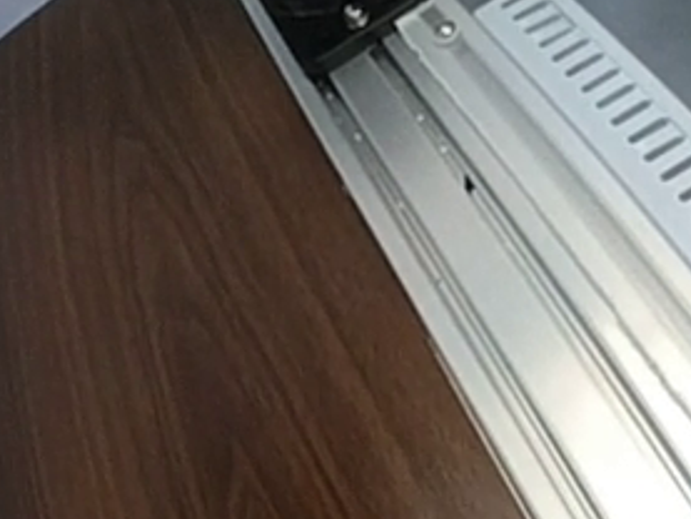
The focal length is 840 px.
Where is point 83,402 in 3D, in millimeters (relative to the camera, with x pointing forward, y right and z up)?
(355, -116, -63)

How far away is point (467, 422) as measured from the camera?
27.8cm

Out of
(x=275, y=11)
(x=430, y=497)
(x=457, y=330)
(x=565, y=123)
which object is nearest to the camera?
(x=430, y=497)

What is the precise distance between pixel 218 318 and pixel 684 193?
191 mm

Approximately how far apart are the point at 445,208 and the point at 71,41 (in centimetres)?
31.4

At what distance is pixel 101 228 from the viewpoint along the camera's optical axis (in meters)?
0.41

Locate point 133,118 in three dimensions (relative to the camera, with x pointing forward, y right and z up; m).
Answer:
(0.441, -0.115, 0.076)

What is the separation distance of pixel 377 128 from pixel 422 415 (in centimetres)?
13.4

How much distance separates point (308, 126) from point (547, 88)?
11.1cm

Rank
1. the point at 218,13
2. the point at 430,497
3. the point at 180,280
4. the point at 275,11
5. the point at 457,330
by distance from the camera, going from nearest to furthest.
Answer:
the point at 430,497 < the point at 457,330 < the point at 180,280 < the point at 275,11 < the point at 218,13

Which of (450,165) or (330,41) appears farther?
(330,41)

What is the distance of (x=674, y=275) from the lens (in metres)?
0.27

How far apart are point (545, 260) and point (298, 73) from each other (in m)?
0.17

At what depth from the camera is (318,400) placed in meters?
0.31

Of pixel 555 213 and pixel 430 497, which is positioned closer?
pixel 430 497

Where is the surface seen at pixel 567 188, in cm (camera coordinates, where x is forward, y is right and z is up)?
(30.5, 8.2, 2.7)

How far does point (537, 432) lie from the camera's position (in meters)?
0.27

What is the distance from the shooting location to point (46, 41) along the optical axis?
0.53 meters

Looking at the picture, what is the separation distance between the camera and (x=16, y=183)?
0.46 meters

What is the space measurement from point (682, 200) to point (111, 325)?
248 mm

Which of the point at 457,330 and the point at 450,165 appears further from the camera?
the point at 450,165

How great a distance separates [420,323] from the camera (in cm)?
30.5

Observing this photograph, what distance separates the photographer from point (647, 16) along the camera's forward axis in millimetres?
328
